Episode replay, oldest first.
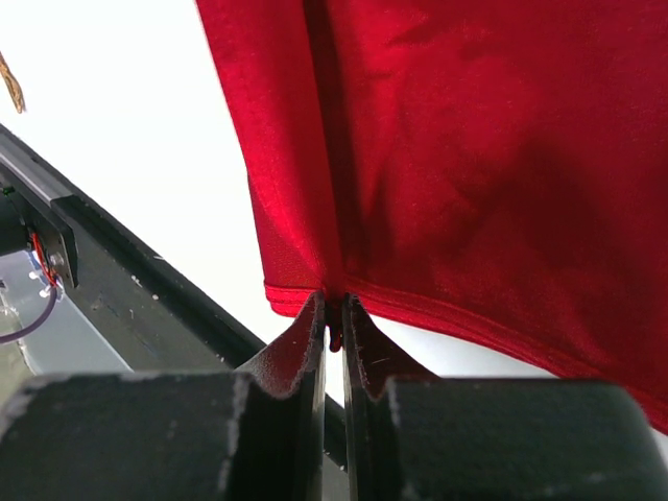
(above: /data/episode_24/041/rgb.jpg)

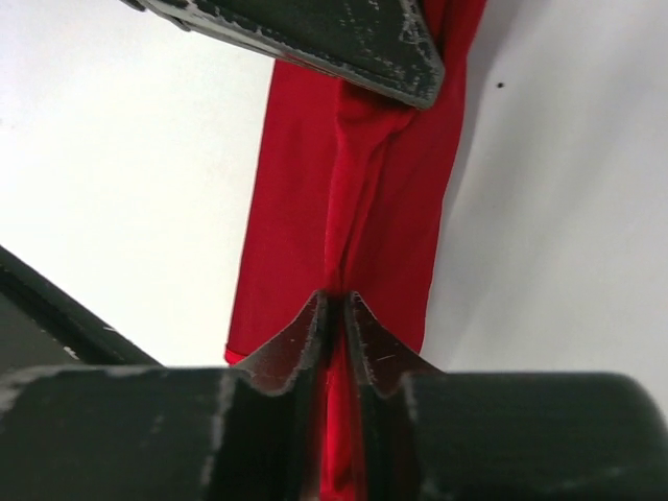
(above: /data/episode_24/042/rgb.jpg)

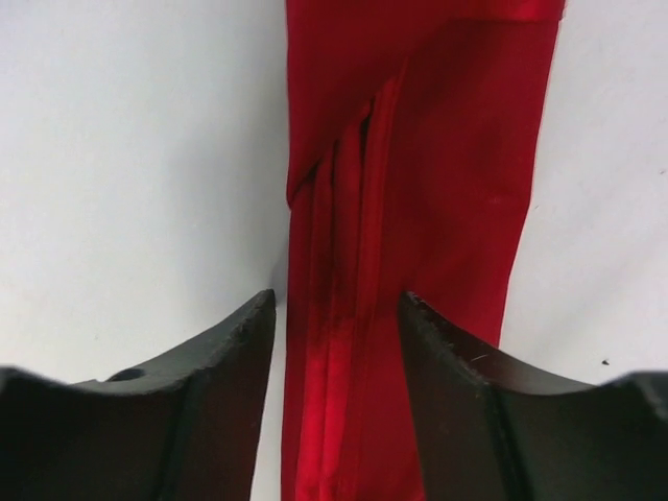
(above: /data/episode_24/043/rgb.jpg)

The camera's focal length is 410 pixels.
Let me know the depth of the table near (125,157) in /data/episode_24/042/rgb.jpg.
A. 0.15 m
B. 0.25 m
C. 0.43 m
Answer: B
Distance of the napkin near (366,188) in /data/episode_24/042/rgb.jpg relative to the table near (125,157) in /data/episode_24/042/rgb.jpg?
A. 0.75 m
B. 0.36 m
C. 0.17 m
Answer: C
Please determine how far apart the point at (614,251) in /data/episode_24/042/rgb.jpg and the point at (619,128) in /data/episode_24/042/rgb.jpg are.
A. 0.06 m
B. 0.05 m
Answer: B
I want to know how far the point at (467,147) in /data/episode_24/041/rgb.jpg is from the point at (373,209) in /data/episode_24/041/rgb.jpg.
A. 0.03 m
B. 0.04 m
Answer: B
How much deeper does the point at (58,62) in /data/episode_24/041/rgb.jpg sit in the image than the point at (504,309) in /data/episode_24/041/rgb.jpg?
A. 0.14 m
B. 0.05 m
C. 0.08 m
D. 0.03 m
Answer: A
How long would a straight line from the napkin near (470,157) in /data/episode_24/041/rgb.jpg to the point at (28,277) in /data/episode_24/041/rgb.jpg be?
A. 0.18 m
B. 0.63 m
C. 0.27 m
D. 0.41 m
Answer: B
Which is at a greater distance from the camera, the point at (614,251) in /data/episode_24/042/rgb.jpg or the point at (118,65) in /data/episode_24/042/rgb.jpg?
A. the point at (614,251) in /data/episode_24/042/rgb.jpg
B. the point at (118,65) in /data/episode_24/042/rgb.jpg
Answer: B
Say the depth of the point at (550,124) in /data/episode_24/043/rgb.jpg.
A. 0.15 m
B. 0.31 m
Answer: A
